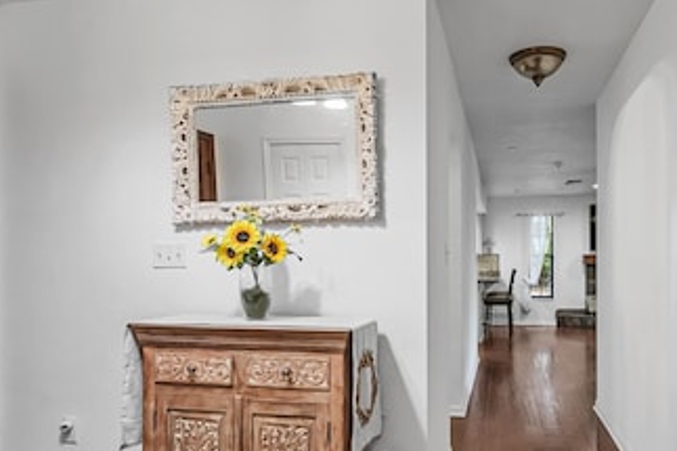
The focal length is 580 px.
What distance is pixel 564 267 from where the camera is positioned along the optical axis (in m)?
10.0

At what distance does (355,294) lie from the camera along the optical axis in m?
2.46

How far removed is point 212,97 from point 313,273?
896 millimetres

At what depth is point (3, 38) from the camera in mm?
3076

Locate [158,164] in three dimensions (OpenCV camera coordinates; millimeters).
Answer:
(-809, -268, 2773)

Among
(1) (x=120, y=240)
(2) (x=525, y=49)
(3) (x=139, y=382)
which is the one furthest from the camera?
(2) (x=525, y=49)

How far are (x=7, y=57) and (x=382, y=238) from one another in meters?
2.08

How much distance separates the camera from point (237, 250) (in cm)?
232

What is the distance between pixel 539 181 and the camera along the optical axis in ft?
27.6

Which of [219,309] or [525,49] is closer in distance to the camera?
[219,309]

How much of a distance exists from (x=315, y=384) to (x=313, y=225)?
0.74m

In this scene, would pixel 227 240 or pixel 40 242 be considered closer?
pixel 227 240

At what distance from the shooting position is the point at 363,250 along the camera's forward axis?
2459mm

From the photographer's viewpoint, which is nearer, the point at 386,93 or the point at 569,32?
the point at 386,93

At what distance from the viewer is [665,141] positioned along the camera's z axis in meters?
2.51

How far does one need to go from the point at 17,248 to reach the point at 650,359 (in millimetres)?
3170

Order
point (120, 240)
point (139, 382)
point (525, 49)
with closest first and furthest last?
point (139, 382), point (120, 240), point (525, 49)

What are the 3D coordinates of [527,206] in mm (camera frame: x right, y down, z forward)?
(3415, -319, 10150)

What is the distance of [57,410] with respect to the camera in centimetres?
287

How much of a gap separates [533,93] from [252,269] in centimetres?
286

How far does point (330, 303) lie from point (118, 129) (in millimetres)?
1304

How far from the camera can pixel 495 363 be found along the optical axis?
6.42m

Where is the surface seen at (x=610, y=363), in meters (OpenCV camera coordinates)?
(1.91, 0.97, 3.82)
